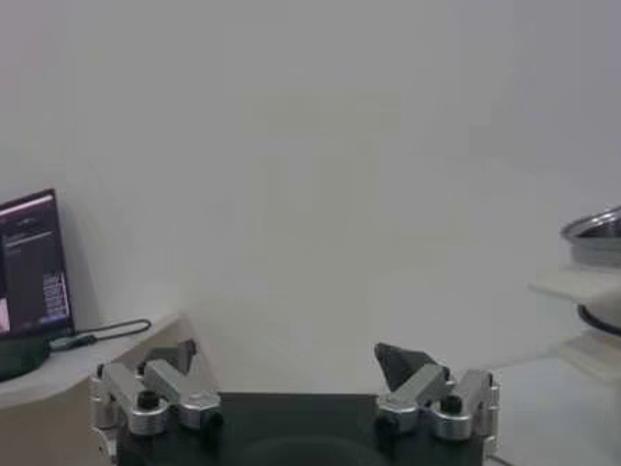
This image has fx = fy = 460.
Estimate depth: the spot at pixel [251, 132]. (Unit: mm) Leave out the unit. 776
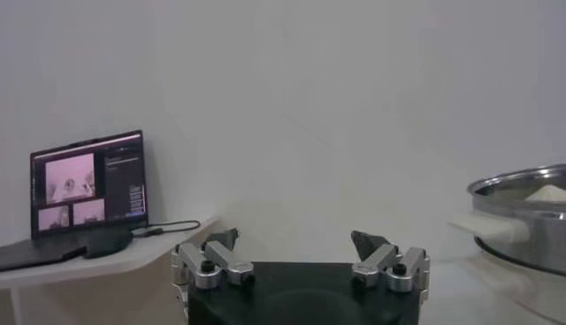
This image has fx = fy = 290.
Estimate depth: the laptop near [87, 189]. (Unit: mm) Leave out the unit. 802
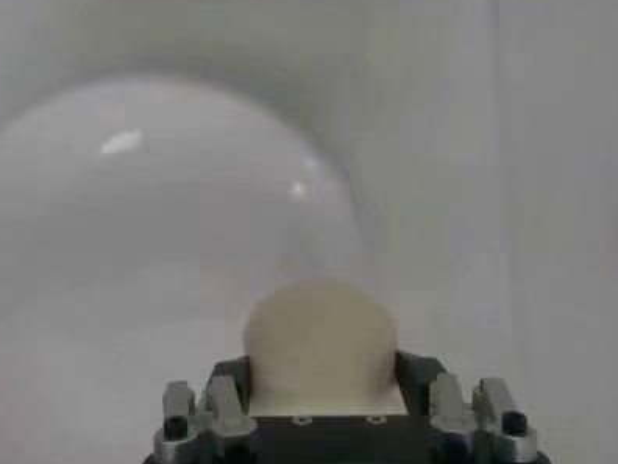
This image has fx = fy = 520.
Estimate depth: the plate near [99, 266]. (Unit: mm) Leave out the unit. 357
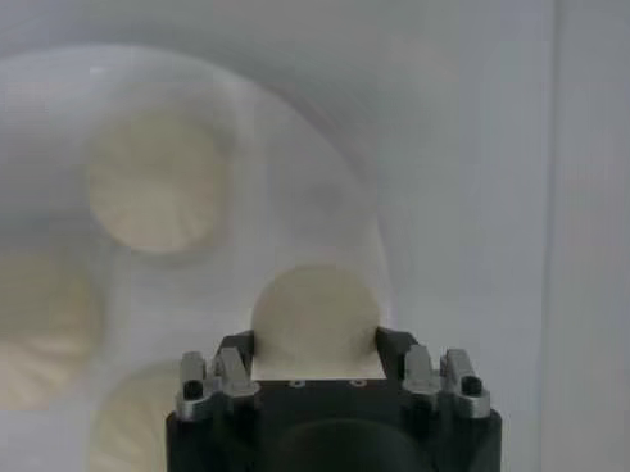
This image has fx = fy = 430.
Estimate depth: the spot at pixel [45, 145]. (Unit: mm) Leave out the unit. 224
